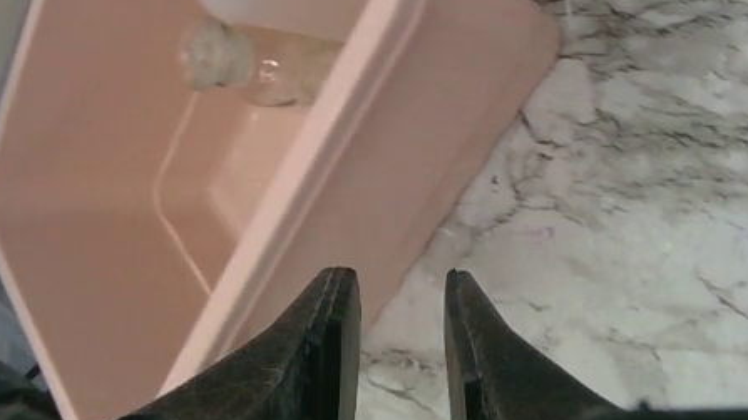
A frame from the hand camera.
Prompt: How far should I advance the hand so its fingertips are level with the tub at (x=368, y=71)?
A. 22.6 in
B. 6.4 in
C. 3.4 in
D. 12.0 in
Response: C. 3.4 in

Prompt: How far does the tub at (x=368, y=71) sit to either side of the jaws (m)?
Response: 0.012 m left

